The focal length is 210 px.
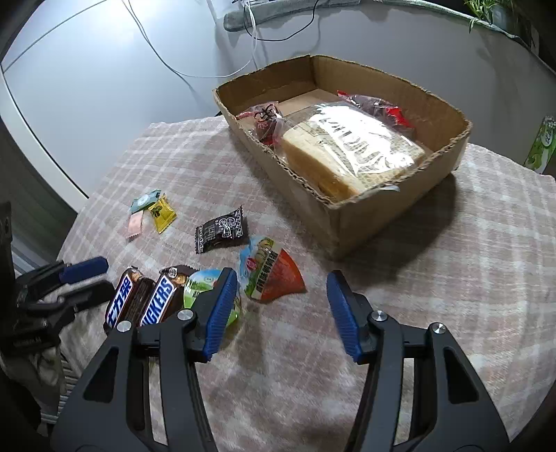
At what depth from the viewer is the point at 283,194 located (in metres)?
0.177

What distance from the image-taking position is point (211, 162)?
24.5cm

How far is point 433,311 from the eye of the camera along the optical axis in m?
0.106

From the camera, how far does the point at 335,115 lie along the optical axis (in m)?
0.172

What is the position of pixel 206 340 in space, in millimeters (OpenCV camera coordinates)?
(-26, 44, 66)

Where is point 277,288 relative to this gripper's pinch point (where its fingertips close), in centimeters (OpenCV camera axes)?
(-0.3, 0.9, 0.6)

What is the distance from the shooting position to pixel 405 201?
12.0 centimetres

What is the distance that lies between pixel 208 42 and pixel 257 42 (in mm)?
158

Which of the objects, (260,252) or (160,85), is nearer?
(260,252)

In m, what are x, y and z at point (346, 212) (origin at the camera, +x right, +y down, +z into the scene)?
(0.032, -0.003, 0.097)

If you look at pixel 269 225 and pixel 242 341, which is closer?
pixel 242 341

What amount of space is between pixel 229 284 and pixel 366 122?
0.534 feet

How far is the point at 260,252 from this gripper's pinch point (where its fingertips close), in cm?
2.2

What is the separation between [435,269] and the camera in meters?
0.121

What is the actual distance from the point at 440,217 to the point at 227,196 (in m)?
0.196

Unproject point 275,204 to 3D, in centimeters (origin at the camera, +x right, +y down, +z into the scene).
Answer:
(-0.3, -1.3, 18.6)

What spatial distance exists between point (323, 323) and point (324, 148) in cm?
12.3

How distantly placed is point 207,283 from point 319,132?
14.4 centimetres

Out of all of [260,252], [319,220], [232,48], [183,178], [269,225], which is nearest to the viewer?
[319,220]

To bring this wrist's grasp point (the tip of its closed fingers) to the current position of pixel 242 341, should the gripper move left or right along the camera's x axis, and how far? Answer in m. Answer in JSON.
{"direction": "left", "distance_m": 0.026}

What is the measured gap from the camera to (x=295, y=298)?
0.451 ft

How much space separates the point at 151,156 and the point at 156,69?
11.76 inches

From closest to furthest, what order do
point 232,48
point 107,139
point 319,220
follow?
point 319,220 < point 107,139 < point 232,48

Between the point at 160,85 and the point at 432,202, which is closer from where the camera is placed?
the point at 432,202

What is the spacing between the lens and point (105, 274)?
184 mm

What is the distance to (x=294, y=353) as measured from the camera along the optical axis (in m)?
0.115

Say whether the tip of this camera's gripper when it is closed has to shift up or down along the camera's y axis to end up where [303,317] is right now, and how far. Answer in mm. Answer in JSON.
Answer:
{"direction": "down", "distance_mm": 27}
